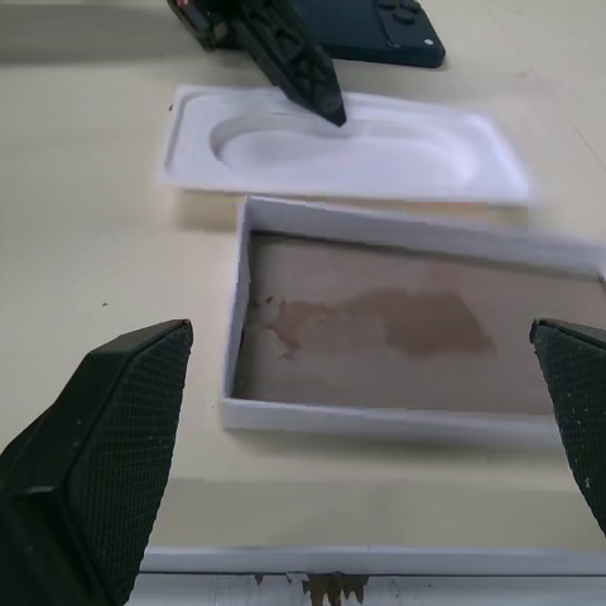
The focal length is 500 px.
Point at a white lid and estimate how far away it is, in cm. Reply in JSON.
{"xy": [237, 139], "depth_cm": 26.7}
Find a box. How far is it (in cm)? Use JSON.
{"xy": [380, 325], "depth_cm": 20.7}
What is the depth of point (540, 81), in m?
0.370
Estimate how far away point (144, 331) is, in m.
0.092
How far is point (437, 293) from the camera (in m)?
0.223
